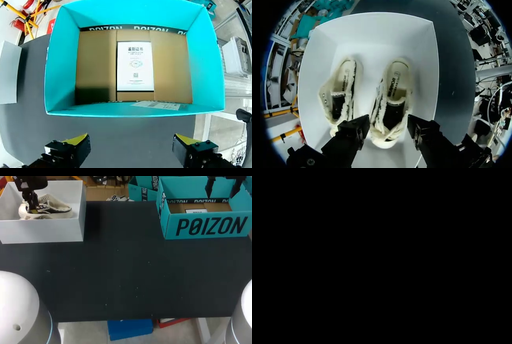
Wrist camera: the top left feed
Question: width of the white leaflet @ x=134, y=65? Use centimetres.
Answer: Something like 11.2 cm.

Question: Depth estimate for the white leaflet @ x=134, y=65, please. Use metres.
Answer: 0.347 m, roughly.

